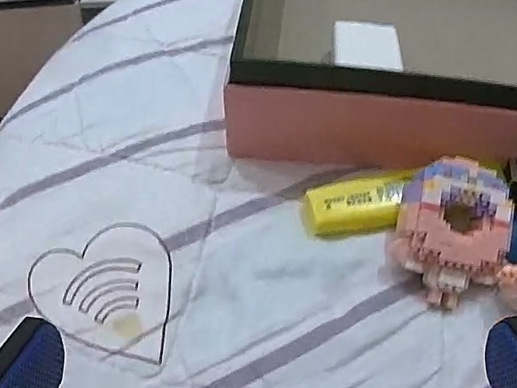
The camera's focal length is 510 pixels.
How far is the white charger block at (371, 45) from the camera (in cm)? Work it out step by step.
Actual size ≈ 3.9 cm
Opposite edges: (333, 42), (400, 48)
Size in pixels = sqrt((400 - 333)^2 + (48 - 42)^2) = 67 px
Distance from the camera = focal length * actual size / size in pixels = 510 * 3.9 / 67 = 29.7 cm
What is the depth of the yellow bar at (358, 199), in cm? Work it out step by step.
Actual size ≈ 2.8 cm
Opposite edges: (355, 176), (365, 235)
Size in pixels = sqrt((365 - 355)^2 + (235 - 176)^2) = 60 px
Distance from the camera = focal length * actual size / size in pixels = 510 * 2.8 / 60 = 23.8 cm
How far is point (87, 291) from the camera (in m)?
0.204
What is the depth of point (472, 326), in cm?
20.1
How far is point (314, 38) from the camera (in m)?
0.326
